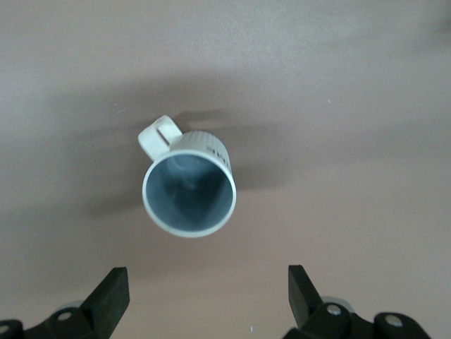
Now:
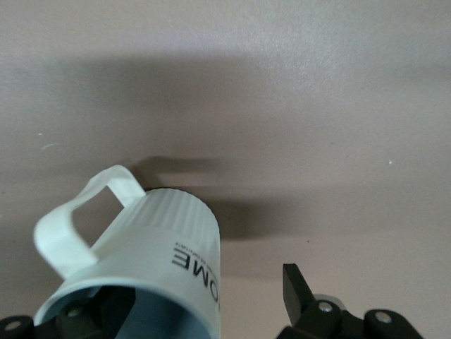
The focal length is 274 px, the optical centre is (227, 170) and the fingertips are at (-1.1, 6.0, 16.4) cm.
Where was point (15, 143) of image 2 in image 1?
[102, 111]
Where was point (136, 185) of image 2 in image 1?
[176, 128]
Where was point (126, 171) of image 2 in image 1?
[170, 120]
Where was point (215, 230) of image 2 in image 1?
[226, 151]
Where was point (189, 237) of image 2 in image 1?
[212, 145]
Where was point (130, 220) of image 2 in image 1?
[179, 141]
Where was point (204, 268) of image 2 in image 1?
[223, 157]
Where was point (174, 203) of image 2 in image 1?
[200, 135]
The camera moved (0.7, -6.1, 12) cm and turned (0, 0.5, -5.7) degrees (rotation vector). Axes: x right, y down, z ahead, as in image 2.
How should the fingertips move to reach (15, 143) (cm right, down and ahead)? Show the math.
Match in image 1: (102, 111)
Lens distortion: small
With the camera's turn undone = (102, 111) rotated by (0, -0.5, 5.7) degrees = (106, 98)
Parallax in x = 106 - 15 = 91 px
Pixels from centre = 106 - 227 = -121 px
Depth = (focal length × move right - pixels from centre × move ahead) / parallax = (274 × 0.7 - (-121) × 12) / 91 = (191.8 - (-1452)) / 91 = 1643.8 / 91 = 18.1 cm
Right of the camera ≈ -14.2 cm
Down from the camera ≈ -1.8 cm
Offset = (right, down, depth) - fingertips = (-14.2, -1.8, 18.1) - (-1.1, 6.0, 16.4) = (-13.1, -7.8, 1.7) cm
Between the fingers? no
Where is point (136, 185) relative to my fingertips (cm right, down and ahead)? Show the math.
Match in image 1: (176, 128)
Lens distortion: small
With the camera's turn undone = (176, 128) rotated by (0, -0.5, 5.7) degrees = (178, 123)
Parallax in y = 123 - 185 = -62 px
Pixels from centre = 123 - 170 = -47 px
Depth = (focal length × move down - pixels from centre × move ahead) / parallax = (274 × (-6.1) - (-47) × 12) / (-62) = (-1671.4 - (-564)) / (-62) = -1107.4 / (-62) = 17.9 cm
Right of the camera = (x - centre x) × depth / focal length = (136 - 227) × 17.9 / 274 = -5.9 cm
Down from the camera = (y - centre y) × depth / focal length = (185 - 170) × 17.9 / 274 = 1.0 cm
Offset = (right, down, depth) - fingertips = (-5.9, 1.0, 17.9) - (-1.1, 6.0, 16.4) = (-4.8, -5.0, 1.5) cm
Between the fingers? no
